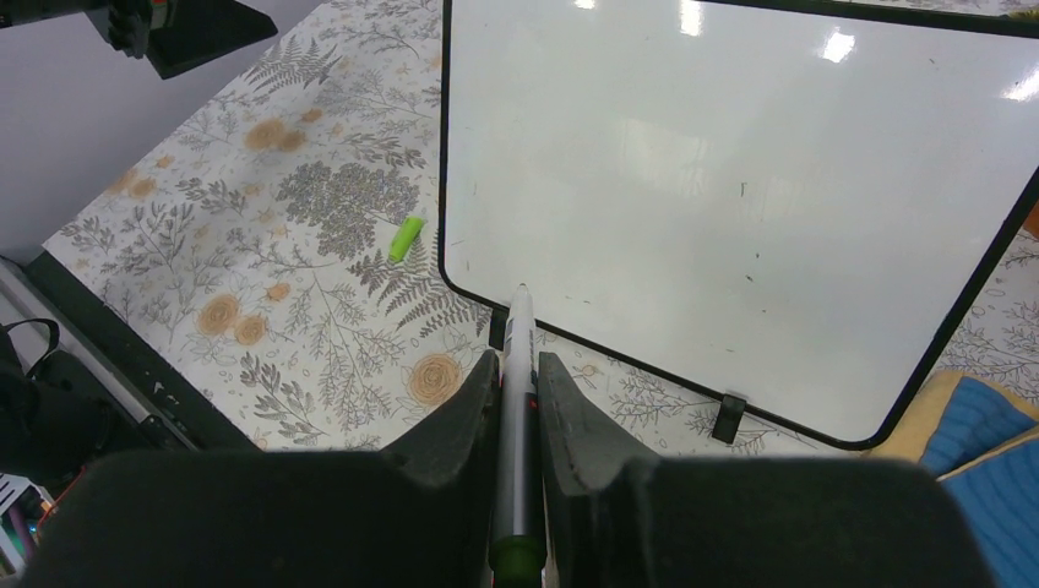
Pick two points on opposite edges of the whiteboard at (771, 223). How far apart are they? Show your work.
Actual size: about 29.9 cm
Endpoints: (443, 202), (1006, 239)
Size in pixels = sqrt((1006 - 443)^2 + (239 - 202)^2) = 564 px
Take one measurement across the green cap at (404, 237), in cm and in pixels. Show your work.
Actual size: about 4.5 cm
Endpoints: (391, 260), (417, 216)
Size in pixels = sqrt((417 - 391)^2 + (260 - 216)^2) = 51 px
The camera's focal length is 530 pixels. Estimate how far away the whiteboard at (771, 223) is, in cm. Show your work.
Depth = focal length * actual size / size in pixels = 530 * 29.9 / 564 = 28.1 cm
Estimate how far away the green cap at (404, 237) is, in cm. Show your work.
Depth = focal length * actual size / size in pixels = 530 * 4.5 / 51 = 46.8 cm
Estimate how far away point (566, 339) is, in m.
0.39
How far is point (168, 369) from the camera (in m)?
0.44
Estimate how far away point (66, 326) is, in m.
0.48
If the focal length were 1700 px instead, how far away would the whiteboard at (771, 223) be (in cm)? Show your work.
Depth = focal length * actual size / size in pixels = 1700 * 29.9 / 564 = 90.1 cm
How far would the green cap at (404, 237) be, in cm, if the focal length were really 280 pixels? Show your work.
Depth = focal length * actual size / size in pixels = 280 * 4.5 / 51 = 24.7 cm
